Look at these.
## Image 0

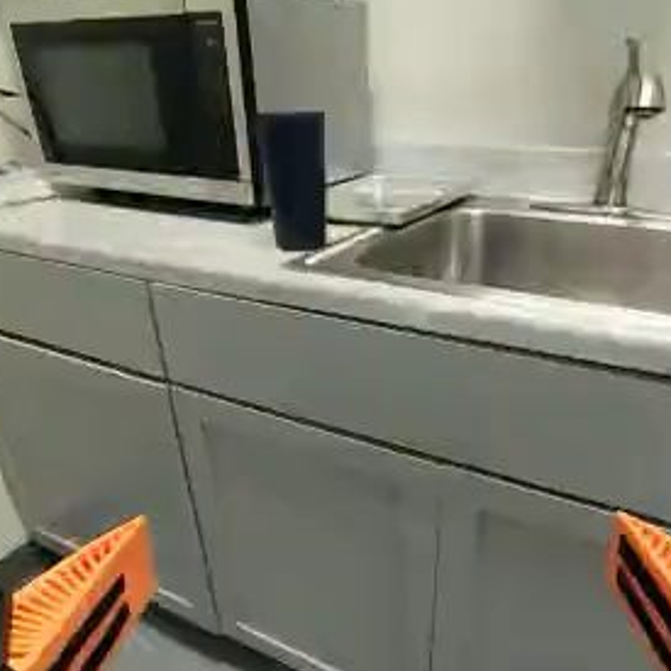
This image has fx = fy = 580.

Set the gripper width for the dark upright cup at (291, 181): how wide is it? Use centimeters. 7.4 cm
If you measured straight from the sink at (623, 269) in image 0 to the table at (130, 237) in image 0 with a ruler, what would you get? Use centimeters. 72.2 cm
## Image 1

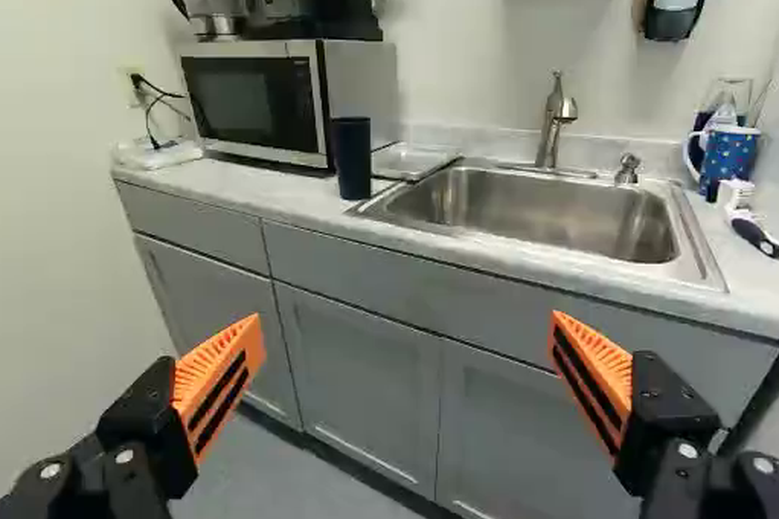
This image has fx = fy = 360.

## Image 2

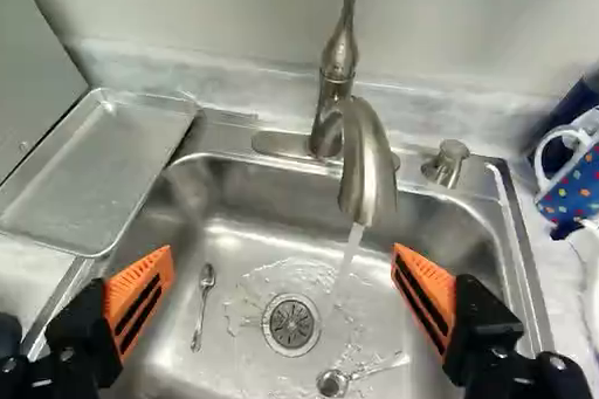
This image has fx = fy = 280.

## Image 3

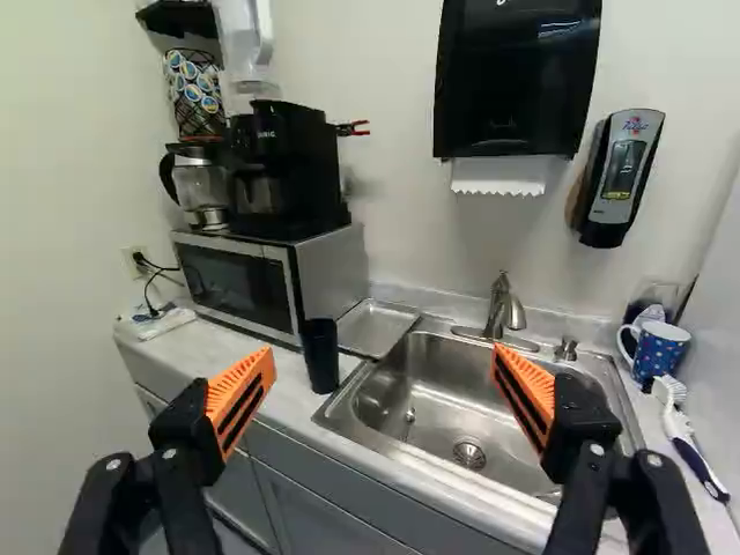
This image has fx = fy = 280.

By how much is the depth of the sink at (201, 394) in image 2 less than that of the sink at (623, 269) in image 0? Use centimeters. 40.0 cm
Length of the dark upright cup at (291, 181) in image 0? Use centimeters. 15.7 cm
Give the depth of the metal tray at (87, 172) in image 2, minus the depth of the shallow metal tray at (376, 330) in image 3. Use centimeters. -38.0 cm
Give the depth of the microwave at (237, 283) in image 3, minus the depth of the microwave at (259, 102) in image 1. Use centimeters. -11.9 cm
